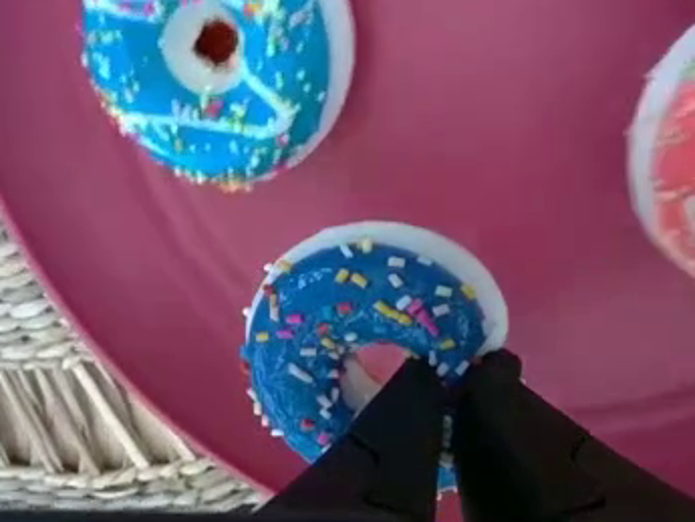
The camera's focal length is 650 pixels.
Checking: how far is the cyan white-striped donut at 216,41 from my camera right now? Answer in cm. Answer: ~11.7 cm
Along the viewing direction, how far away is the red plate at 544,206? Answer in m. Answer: ~0.113 m
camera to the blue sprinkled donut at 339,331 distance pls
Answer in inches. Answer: ~4.2 in
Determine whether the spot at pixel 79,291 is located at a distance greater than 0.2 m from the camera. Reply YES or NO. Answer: NO
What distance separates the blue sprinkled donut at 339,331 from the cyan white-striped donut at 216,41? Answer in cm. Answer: ~5.6 cm
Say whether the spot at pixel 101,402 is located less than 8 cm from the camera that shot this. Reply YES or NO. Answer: NO
